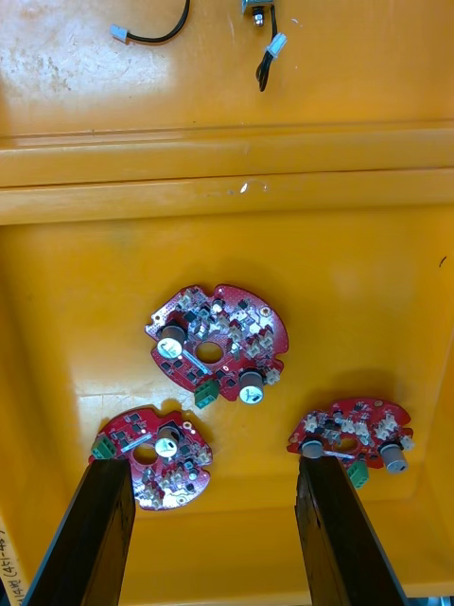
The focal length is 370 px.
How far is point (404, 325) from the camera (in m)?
0.26
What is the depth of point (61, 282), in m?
0.24
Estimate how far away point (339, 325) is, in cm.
25.5
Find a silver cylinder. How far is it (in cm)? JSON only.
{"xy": [392, 457], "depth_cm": 27.8}
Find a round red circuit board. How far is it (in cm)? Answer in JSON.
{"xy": [366, 426], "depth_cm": 27.2}
